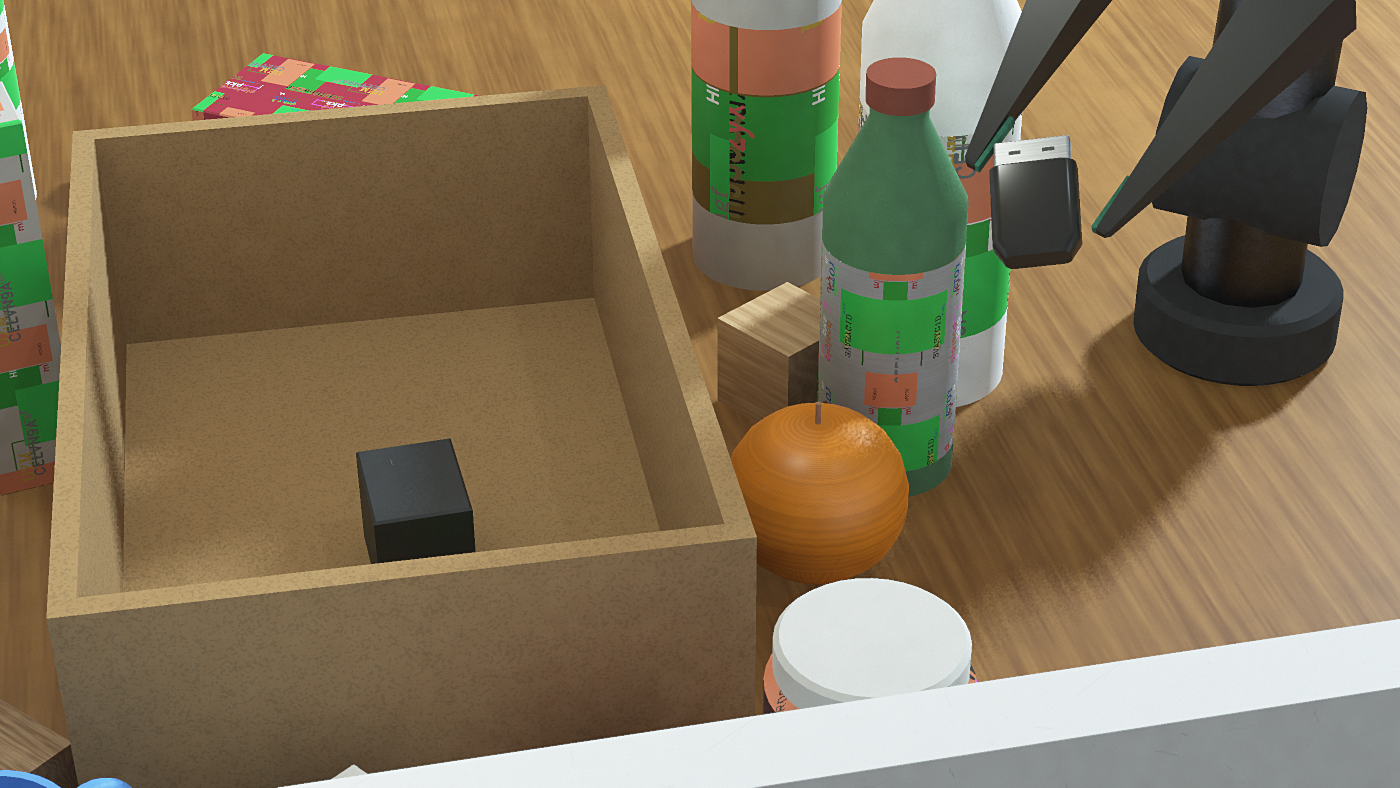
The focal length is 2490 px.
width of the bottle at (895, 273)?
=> 6.3 centimeters
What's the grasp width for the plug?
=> 3.1 centimeters
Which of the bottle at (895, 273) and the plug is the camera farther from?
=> the bottle
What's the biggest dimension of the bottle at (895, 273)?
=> 17.0 centimeters
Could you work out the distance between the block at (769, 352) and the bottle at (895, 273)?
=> 10.9 centimeters
